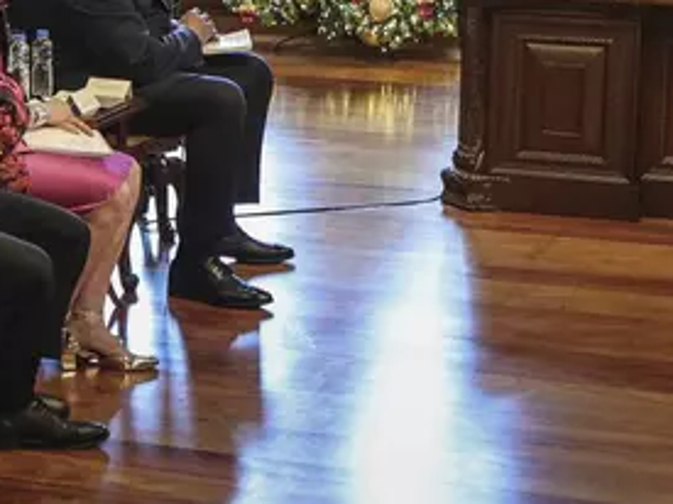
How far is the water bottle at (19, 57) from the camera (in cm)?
534.0
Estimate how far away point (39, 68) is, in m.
5.39
